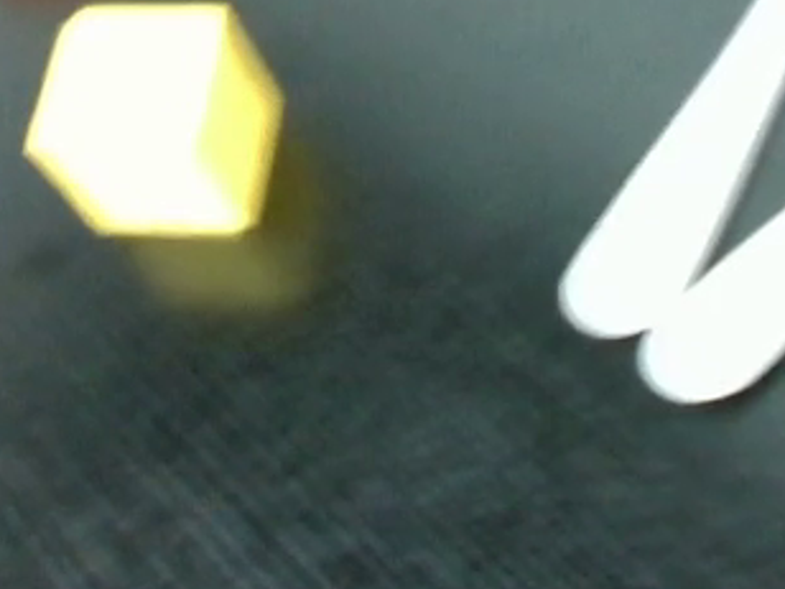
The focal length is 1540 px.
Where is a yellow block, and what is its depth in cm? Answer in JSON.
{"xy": [156, 110], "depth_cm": 31.9}
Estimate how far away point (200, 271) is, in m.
0.342
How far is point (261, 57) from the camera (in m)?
0.366
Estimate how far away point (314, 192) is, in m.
0.346
